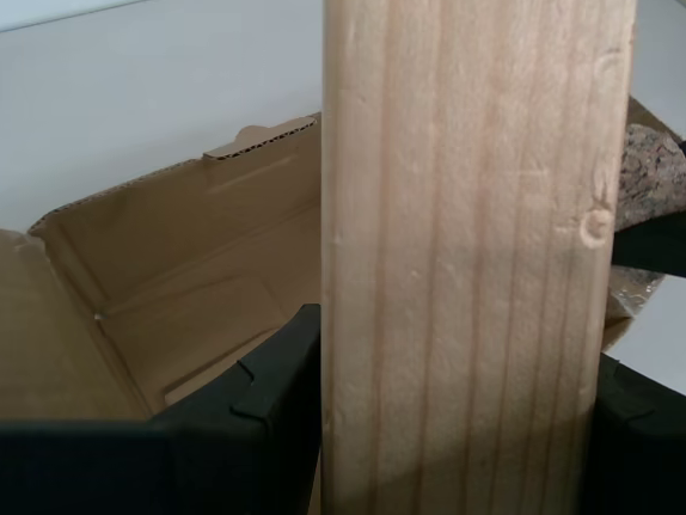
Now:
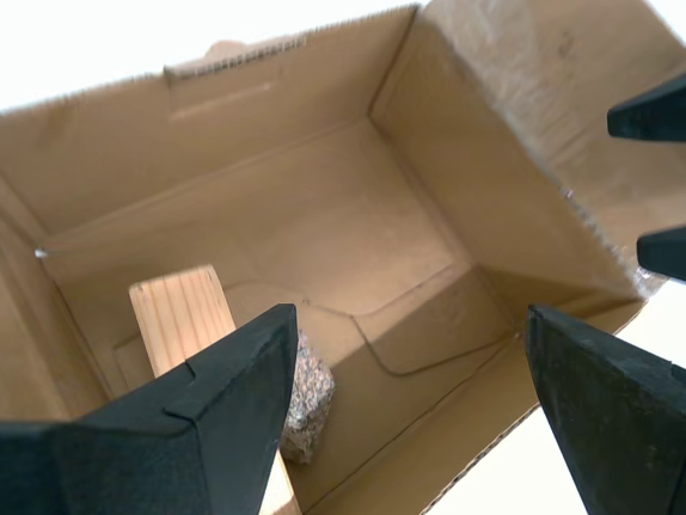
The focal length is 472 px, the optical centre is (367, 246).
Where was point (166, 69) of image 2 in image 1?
[205, 155]
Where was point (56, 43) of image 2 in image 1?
[105, 136]
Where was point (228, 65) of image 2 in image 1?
[256, 146]
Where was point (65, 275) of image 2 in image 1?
[120, 333]
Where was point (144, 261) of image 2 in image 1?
[186, 316]
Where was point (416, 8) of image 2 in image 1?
hidden
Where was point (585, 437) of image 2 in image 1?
on the gripper
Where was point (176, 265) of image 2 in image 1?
[214, 319]
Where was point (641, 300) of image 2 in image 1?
[629, 318]
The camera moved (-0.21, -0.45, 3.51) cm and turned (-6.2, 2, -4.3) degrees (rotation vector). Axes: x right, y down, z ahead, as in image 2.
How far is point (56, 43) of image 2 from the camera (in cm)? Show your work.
In image 1: (105, 136)
Lens distortion: small
Without the rotation = (105, 136) rotated by (6.2, -2, 4.3) degrees = (85, 56)
Shift in x = 85 - 56 = 29 px
Pixels from centre = 85 - 367 = -282 px
Depth = (focal length * move right - pixels from centre * move ahead) / shift = (472 * (-0.21) - (-282) * 3.51) / 29 = (-99.12 - (-989.82)) / 29 = 890.7 / 29 = 30.7 cm
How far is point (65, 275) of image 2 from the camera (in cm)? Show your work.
In image 1: (120, 333)
Lens distortion: small
Without the rotation = (120, 333) rotated by (6.2, -2, 4.3) degrees = (98, 263)
Shift in x = 98 - 65 = 33 px
Pixels from centre = 98 - 367 = -269 px
Depth = (focal length * move right - pixels from centre * move ahead) / shift = (472 * (-0.21) - (-269) * 3.51) / 33 = (-99.12 - (-944.19)) / 33 = 845.07 / 33 = 25.6 cm
